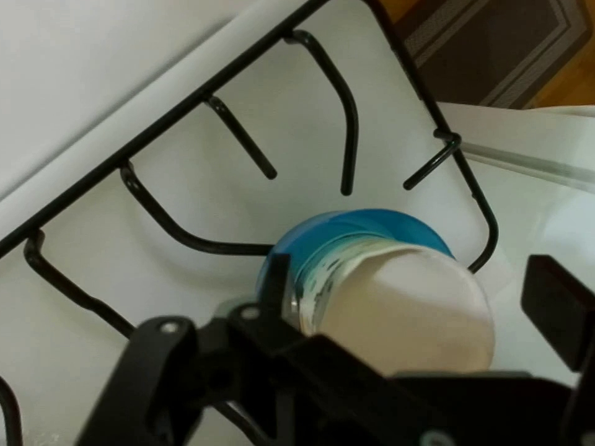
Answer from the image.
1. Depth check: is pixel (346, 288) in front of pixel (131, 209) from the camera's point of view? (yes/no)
Yes
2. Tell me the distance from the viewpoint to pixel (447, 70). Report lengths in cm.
128 cm
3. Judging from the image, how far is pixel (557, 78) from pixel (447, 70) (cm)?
41 cm
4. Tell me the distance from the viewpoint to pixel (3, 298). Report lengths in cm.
26 cm
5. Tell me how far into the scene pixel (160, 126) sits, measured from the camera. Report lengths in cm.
25 cm
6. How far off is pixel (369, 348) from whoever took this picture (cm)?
16 cm
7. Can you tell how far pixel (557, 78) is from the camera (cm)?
140 cm
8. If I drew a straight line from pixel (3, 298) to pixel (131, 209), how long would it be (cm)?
8 cm
